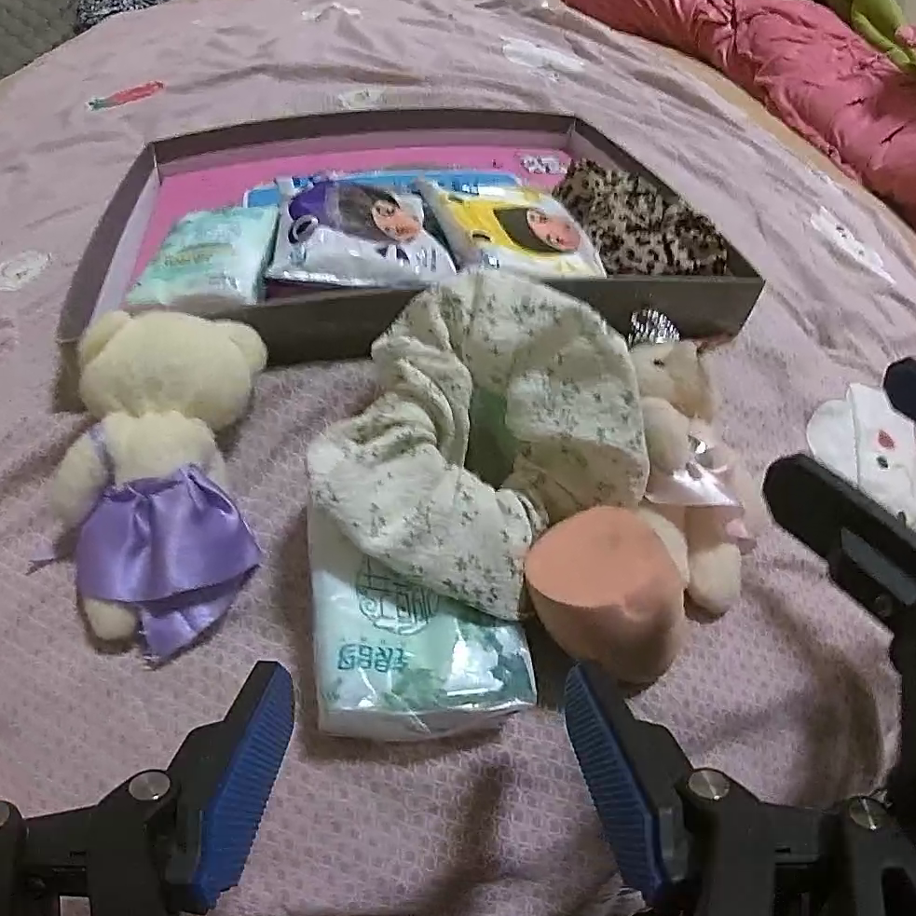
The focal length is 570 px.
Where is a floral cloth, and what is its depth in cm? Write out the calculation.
Pixel: (504, 421)
Edge pixels: (377, 367), (595, 505)
Apparent size = √((595 − 377)² + (505 − 367)²) = 258 px
True size ≈ 7.5 cm
Depth = focal length × true size ÷ apparent size = 570 × 7.5 ÷ 258 = 16.6 cm
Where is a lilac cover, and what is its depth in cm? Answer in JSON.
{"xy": [380, 845], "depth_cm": 13.6}
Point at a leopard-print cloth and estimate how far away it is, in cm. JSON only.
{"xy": [644, 231], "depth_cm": 24.4}
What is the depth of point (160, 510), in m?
0.148
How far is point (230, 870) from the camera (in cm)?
7.2
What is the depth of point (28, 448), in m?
0.175
